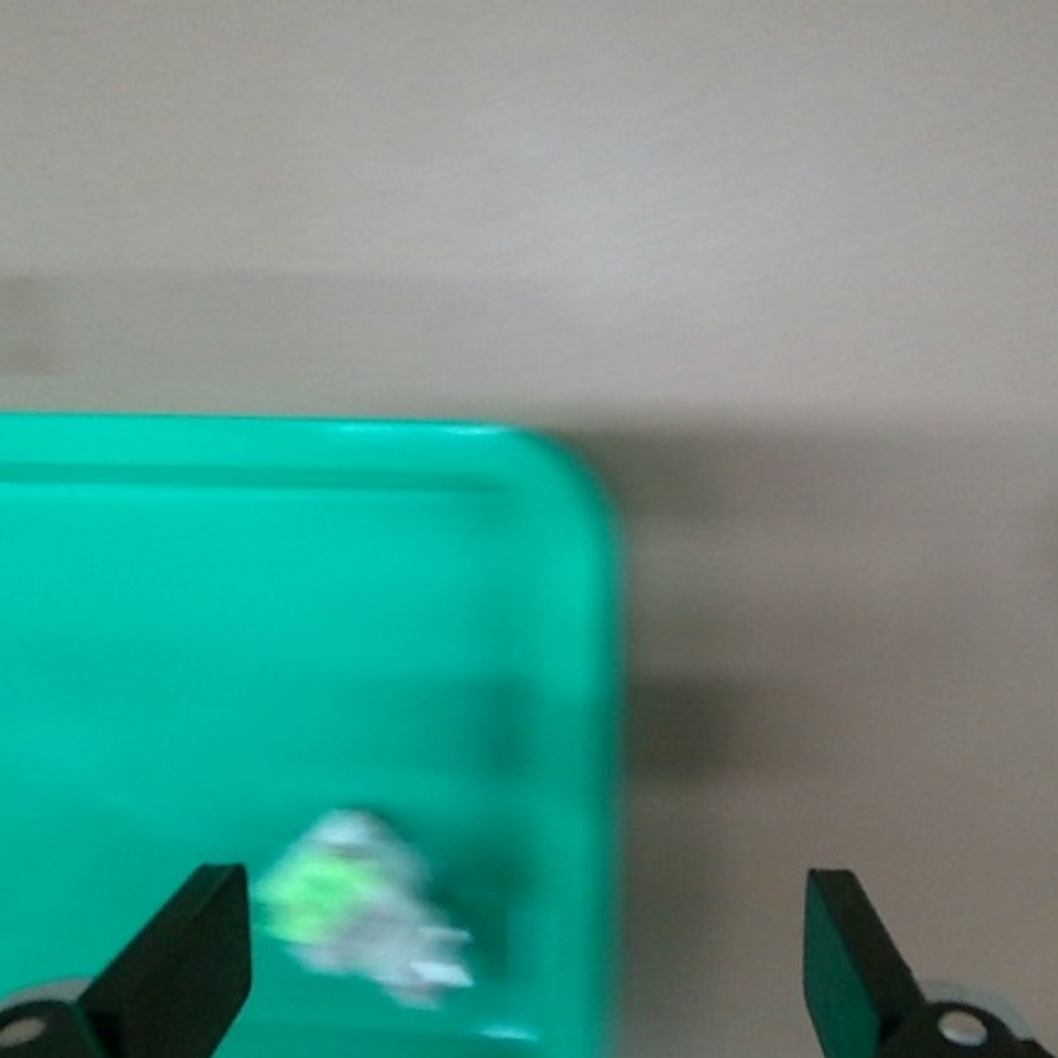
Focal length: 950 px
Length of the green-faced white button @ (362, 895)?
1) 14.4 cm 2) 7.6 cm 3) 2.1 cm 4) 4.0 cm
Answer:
2
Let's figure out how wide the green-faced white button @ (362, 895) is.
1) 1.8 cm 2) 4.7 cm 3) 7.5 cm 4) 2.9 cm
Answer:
2
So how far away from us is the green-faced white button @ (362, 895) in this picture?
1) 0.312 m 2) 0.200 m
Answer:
1
